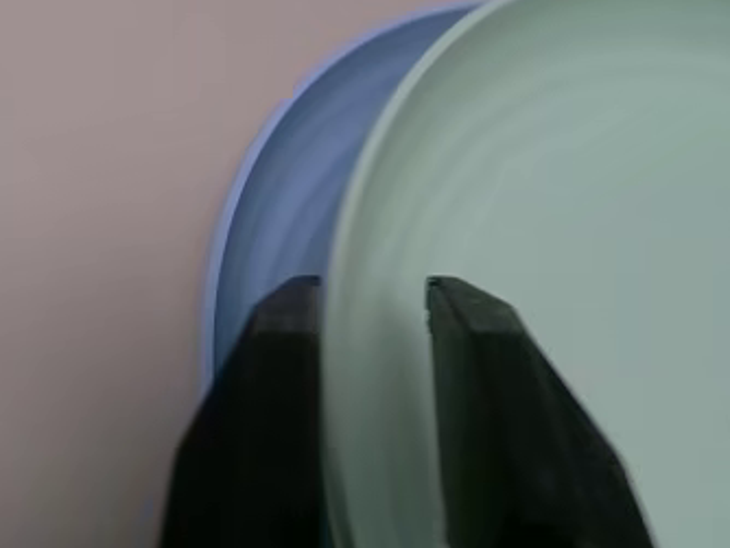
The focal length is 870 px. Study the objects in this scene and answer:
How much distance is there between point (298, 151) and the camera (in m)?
0.183

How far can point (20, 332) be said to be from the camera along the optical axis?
161mm

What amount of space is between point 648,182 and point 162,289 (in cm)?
10.6

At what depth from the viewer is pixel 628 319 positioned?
179mm

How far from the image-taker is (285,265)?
0.577 ft

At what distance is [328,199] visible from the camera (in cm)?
18.6

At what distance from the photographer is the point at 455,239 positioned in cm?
16.4

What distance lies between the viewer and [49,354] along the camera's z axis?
6.33 inches

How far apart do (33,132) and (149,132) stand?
2.5cm

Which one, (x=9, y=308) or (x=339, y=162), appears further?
(x=339, y=162)

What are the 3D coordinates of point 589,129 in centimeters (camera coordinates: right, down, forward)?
(4.7, -3.1, 18.3)

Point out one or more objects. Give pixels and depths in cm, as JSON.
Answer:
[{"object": "pale blue plate", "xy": [269, 180], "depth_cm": 17.7}]

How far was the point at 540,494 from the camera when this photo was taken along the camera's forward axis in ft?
0.270

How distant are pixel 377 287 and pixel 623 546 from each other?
7.5cm

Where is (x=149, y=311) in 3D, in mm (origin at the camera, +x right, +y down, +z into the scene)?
(-44, 8, 172)

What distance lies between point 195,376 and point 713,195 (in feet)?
0.388

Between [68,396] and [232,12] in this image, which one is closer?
[68,396]

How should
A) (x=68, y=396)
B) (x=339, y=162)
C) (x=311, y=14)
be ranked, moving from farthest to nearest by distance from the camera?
(x=311, y=14) > (x=339, y=162) > (x=68, y=396)
